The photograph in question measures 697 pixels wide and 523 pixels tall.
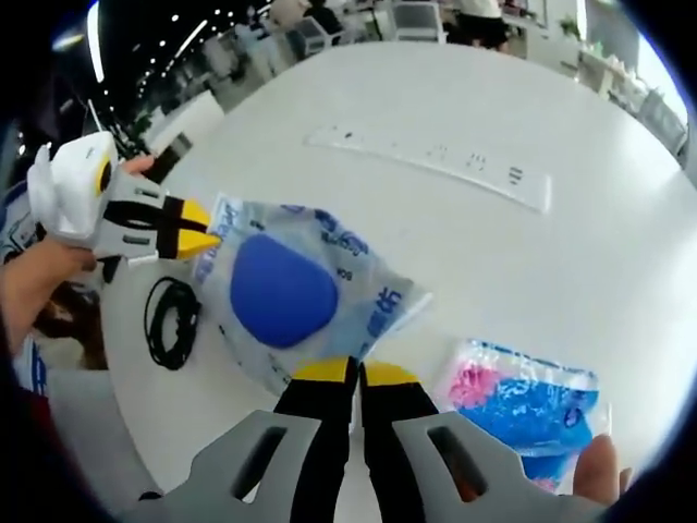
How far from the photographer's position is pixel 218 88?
121.23 inches

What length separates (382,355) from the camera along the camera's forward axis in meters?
0.142

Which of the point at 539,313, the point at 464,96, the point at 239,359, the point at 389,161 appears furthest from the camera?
the point at 464,96

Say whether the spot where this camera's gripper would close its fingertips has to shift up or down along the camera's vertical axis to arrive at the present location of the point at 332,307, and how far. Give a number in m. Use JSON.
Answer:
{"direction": "up", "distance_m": 0.024}

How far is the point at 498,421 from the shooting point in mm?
95

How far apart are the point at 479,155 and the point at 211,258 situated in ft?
0.961

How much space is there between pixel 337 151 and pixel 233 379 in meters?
0.260

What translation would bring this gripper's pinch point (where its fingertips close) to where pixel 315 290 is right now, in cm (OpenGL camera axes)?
(-3.6, 3.4, -1.9)

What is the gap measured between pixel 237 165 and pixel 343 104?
19.4cm

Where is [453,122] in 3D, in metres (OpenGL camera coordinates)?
(0.122, 0.164, -0.228)

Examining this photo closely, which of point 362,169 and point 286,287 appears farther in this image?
point 362,169

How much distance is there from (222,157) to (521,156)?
45.9cm

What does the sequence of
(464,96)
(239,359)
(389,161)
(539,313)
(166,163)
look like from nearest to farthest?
(539,313) < (239,359) < (389,161) < (464,96) < (166,163)

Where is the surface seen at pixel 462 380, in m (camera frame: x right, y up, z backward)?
(0.068, -0.078, -0.118)

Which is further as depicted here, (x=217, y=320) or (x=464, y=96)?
(x=464, y=96)

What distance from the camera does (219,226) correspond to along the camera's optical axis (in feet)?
0.649

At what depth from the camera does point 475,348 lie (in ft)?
0.415

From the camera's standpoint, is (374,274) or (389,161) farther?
(389,161)

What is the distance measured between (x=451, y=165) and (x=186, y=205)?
255 mm

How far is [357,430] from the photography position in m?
0.121

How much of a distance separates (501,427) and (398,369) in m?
0.094

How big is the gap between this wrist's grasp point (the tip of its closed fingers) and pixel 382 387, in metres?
0.048

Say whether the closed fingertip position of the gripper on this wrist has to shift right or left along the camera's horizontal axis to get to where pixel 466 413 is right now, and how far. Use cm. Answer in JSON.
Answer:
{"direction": "right", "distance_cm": 5.8}

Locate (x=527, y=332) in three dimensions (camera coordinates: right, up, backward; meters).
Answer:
(0.119, -0.052, -0.119)

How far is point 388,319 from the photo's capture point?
118mm

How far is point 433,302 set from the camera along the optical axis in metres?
0.149

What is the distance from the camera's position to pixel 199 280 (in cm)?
20.5
